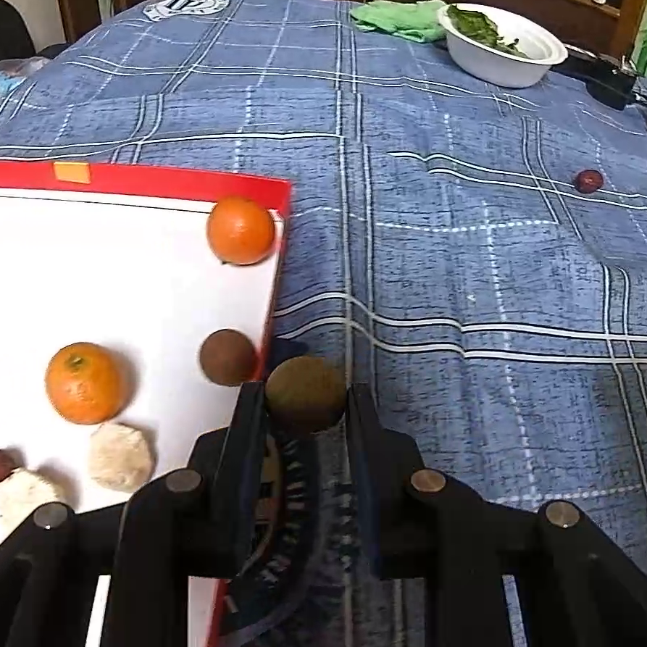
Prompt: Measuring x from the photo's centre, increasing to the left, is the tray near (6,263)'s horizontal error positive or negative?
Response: positive

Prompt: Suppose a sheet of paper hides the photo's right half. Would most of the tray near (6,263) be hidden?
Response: no

